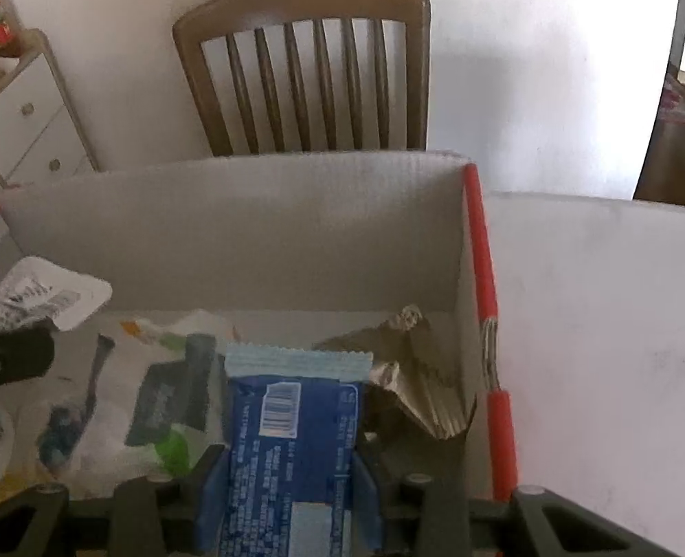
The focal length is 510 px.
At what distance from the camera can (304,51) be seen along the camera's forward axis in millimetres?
904

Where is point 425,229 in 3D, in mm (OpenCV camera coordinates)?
(42, -25, 255)

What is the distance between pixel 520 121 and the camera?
40.48 inches

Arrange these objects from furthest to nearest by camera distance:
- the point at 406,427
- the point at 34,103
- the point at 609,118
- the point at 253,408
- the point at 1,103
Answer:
the point at 609,118 → the point at 34,103 → the point at 1,103 → the point at 406,427 → the point at 253,408

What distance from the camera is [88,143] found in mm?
1031

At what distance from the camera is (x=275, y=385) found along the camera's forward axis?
0.482 ft

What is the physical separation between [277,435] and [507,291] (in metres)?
0.218

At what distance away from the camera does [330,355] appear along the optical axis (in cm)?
15.5

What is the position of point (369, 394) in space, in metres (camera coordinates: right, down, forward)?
(0.012, 0.049, 0.216)

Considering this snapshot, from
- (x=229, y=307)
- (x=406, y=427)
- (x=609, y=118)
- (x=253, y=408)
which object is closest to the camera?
(x=253, y=408)

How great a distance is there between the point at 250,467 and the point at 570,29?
103.7 cm

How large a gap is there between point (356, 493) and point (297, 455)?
0.82 inches

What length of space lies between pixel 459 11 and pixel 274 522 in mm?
961

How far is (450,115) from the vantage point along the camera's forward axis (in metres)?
1.024

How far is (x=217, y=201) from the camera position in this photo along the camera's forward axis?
25.4cm

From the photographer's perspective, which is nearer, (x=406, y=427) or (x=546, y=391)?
(x=406, y=427)

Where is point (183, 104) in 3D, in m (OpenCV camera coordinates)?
(-0.320, -0.369, 0.989)

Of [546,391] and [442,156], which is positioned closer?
[442,156]

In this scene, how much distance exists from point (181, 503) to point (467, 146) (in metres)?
1.089

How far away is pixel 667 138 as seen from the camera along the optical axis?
6.183 feet

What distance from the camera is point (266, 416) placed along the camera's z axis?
140 millimetres

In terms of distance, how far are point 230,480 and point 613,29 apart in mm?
1090
